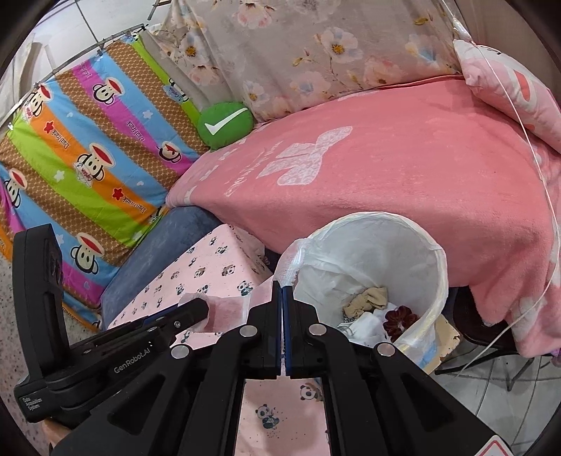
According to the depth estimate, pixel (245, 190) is 572 millimetres from the camera.
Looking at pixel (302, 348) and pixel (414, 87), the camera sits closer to pixel (302, 348).
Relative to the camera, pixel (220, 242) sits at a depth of 538 millimetres.
